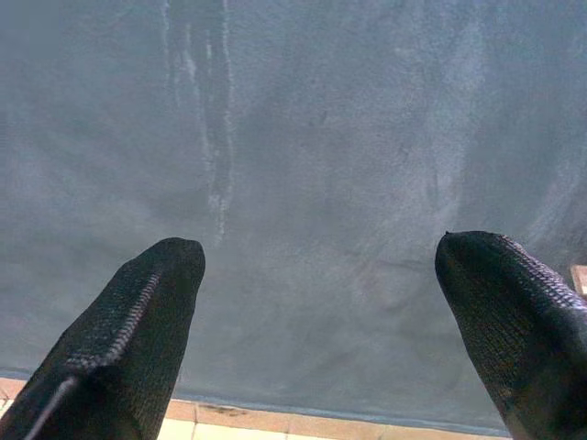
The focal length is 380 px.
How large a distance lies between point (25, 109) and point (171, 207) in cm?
15.4

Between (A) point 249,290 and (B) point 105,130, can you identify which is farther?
(A) point 249,290

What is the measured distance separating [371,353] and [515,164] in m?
0.363

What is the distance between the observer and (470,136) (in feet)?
1.083

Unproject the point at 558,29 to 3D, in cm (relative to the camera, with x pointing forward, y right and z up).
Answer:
(27.2, 19.0, 14.0)

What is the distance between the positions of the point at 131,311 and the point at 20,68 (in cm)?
34.2

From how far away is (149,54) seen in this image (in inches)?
11.55

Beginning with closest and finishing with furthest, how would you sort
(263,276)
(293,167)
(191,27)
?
(191,27)
(293,167)
(263,276)

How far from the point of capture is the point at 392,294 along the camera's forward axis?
482 mm

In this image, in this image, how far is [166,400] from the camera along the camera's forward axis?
0.255 feet

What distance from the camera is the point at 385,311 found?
0.506m

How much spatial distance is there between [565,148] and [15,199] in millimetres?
553

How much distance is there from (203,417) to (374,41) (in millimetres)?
768

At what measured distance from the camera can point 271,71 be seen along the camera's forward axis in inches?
11.78

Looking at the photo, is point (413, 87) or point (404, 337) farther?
point (404, 337)

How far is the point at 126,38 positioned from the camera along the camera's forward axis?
28.6 cm

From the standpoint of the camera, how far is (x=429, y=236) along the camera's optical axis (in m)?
0.413

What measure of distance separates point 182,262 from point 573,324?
75 millimetres

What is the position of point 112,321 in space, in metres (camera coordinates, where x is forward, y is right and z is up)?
(0.062, -0.031, -0.017)

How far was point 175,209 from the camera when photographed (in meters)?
0.400

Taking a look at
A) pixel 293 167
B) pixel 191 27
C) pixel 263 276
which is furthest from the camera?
pixel 263 276

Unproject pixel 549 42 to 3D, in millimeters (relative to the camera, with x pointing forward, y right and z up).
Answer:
(277, 188, 134)

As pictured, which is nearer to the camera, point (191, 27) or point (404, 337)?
point (191, 27)
